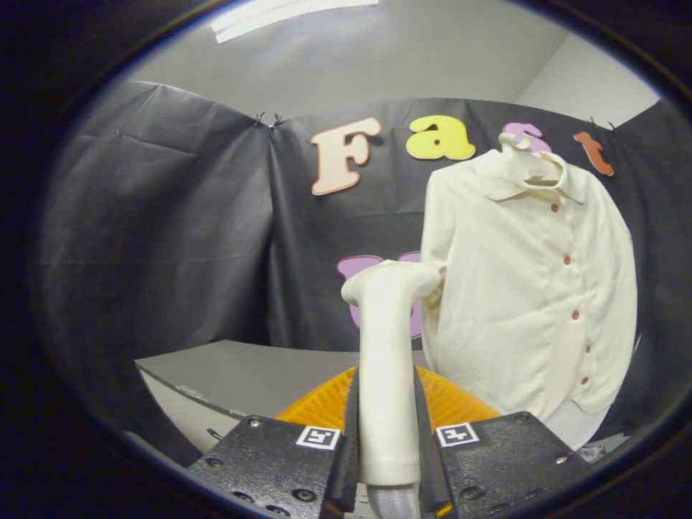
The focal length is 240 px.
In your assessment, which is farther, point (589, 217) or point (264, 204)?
point (264, 204)

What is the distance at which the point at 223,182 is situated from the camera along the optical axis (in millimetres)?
667

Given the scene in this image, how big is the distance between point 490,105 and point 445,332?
41.70 inches

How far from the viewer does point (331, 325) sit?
730mm

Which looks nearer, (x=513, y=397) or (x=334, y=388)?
(x=334, y=388)

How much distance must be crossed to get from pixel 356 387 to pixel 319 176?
0.779 meters

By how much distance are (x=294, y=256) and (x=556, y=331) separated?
2.378 ft

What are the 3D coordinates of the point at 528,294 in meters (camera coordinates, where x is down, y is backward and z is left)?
(0.055, -0.256, -0.253)

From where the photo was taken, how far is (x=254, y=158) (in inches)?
30.67

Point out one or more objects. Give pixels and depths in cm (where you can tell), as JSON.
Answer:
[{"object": "black cloth wall", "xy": [161, 238]}, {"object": "garment steamer", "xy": [386, 360], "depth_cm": 11.8}, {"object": "white hanger", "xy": [518, 148]}]

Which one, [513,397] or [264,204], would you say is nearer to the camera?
[513,397]

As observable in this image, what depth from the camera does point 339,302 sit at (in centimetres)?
73.2

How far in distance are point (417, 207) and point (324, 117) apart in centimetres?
62.2

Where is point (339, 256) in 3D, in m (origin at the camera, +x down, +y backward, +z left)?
(-0.009, -0.736, 0.022)

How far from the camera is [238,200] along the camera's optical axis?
696mm

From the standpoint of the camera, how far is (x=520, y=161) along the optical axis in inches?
12.41

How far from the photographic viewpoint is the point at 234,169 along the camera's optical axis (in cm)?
70.5

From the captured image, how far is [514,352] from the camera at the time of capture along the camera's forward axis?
0.238m
